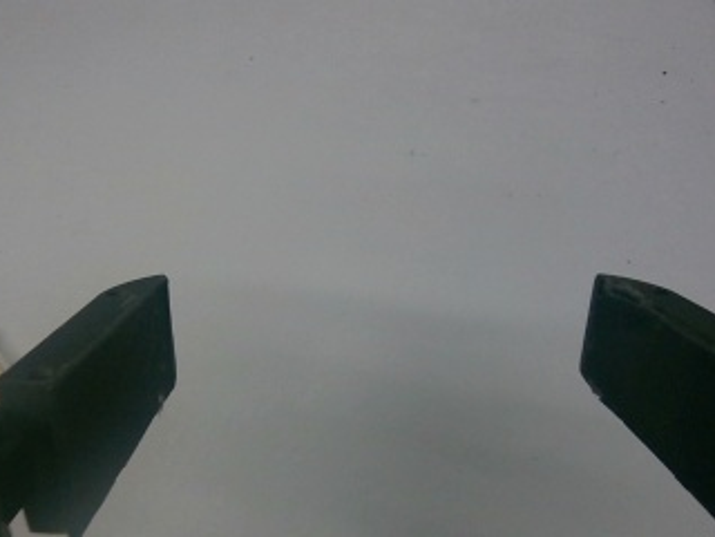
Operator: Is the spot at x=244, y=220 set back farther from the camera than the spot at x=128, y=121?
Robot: no
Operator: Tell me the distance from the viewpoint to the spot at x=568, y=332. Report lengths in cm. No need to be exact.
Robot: 19
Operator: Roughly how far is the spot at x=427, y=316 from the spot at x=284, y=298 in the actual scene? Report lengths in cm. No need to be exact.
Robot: 6
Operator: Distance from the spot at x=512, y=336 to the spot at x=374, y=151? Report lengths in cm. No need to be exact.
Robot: 12
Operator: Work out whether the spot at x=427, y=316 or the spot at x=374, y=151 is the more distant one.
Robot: spot at x=374, y=151
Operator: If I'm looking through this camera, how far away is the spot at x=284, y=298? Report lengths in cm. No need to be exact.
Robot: 20
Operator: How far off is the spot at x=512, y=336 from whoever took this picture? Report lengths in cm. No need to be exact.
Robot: 19
